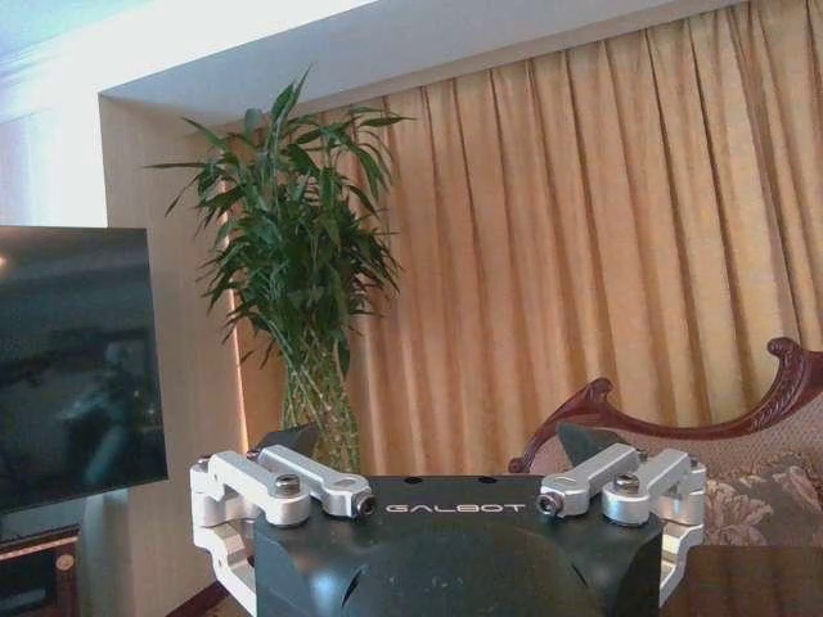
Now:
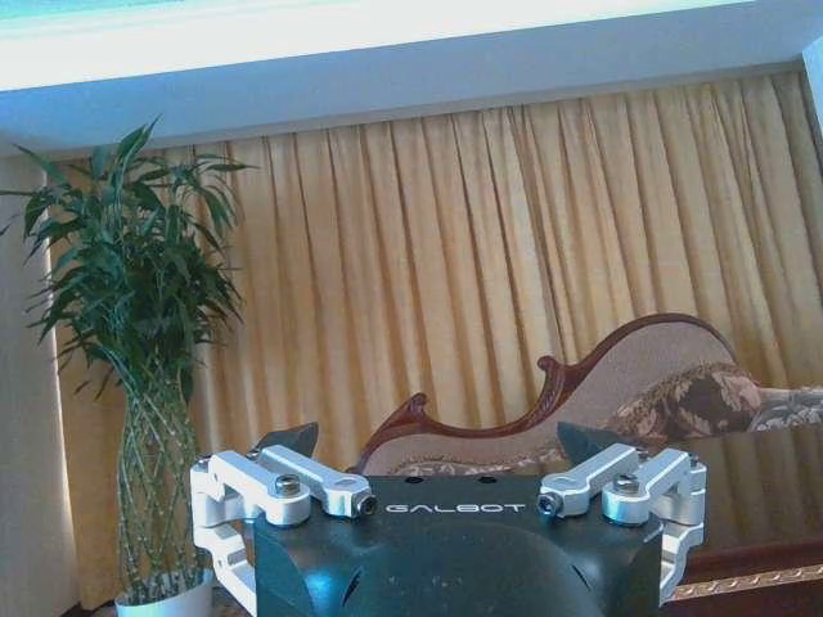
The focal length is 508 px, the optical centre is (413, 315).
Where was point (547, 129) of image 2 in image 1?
[786, 30]
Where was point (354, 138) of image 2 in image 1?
[522, 76]
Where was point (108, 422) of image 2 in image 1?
[278, 387]
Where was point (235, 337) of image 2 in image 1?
[395, 306]
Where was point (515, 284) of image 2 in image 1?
[730, 242]
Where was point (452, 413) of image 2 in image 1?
[639, 402]
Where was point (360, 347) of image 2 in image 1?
[528, 319]
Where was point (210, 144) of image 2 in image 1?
[367, 100]
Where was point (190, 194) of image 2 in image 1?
[344, 155]
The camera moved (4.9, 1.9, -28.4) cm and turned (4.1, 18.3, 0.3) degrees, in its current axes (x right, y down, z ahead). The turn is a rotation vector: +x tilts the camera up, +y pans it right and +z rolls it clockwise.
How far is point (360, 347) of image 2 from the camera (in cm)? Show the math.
Same point in image 1: (528, 319)
Lens distortion: small
Corrected for the turn = (528, 319) rotated by (-4.1, -18.3, -0.3) degrees = (364, 355)
Shift in y = 355 − 347 = 8 px, too small to triangulate
Depth ≈ 263.6 cm
